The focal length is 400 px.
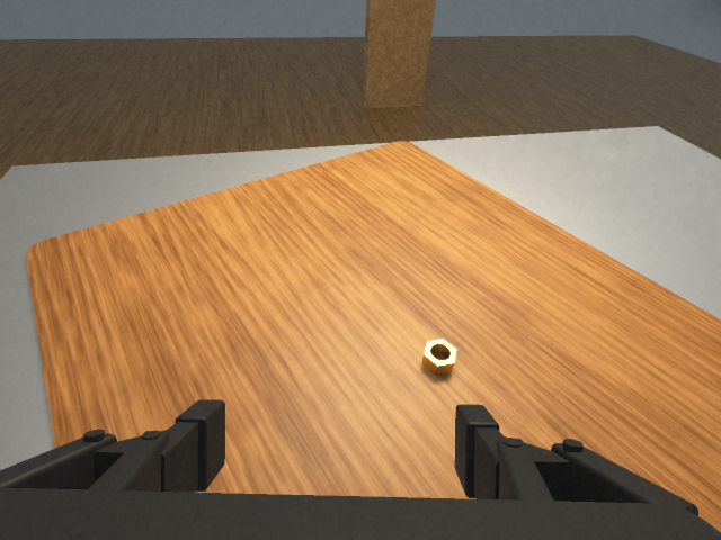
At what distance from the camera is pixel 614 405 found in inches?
9.42

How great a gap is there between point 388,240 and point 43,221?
30.8cm

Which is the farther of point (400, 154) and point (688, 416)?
point (400, 154)

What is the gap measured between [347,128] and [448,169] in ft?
6.920

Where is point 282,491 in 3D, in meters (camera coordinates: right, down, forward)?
(-0.039, 0.110, 0.196)

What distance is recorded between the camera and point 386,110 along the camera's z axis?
266.6 centimetres

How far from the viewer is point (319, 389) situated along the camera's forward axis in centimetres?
23.9

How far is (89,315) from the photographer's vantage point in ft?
0.897

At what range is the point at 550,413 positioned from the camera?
0.234m

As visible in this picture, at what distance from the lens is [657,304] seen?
0.305m

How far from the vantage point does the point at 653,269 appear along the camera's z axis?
1.116ft

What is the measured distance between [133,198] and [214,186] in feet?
0.250

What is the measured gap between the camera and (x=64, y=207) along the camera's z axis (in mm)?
371

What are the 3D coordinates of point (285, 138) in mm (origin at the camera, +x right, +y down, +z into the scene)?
(-430, -753, 2276)

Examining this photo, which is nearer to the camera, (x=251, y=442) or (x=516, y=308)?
(x=251, y=442)

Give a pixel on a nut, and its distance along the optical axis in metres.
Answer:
(443, 351), 0.259 metres

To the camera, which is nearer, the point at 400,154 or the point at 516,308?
the point at 516,308

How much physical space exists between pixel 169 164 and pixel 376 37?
7.752 ft
